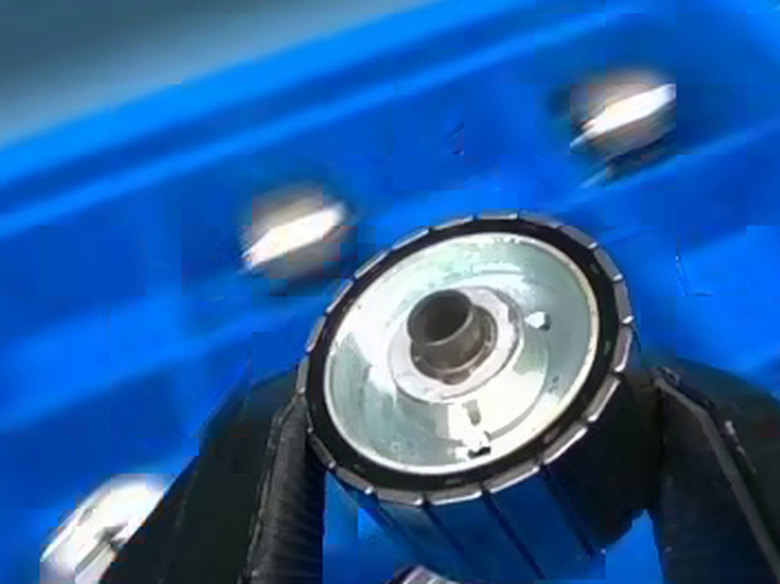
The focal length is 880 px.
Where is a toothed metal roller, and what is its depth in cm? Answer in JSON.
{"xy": [473, 383], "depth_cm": 9.3}
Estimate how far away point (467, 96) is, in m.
0.218
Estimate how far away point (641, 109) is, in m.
0.219
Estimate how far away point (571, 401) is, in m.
0.086
